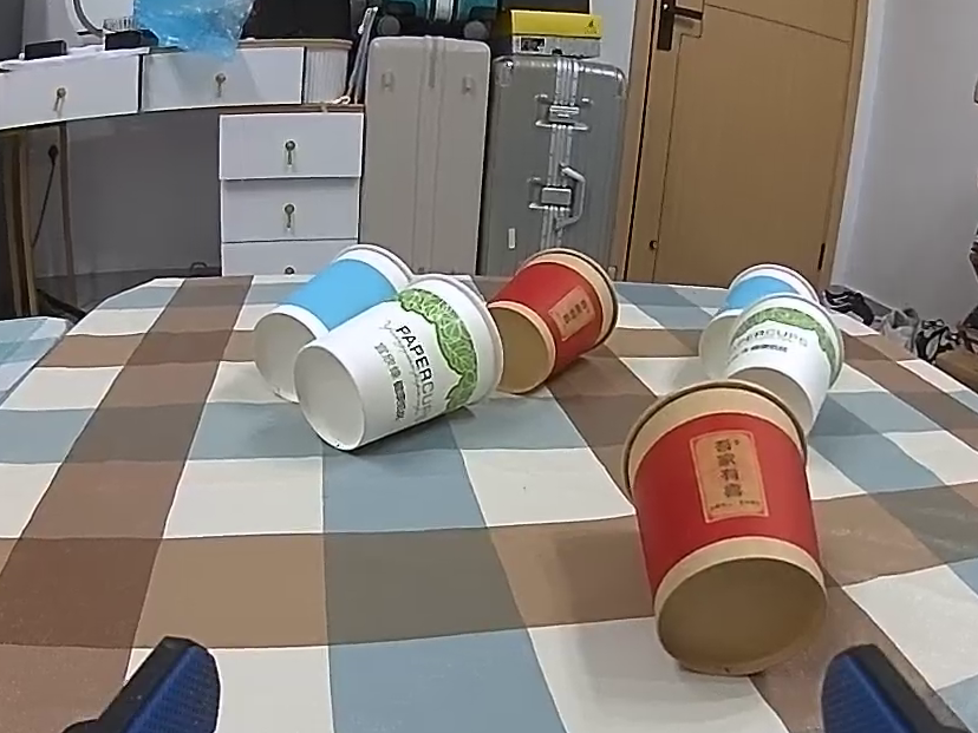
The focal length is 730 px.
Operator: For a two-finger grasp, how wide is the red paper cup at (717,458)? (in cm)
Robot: 6.2 centimeters
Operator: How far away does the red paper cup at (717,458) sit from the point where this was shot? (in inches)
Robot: 9.9 inches
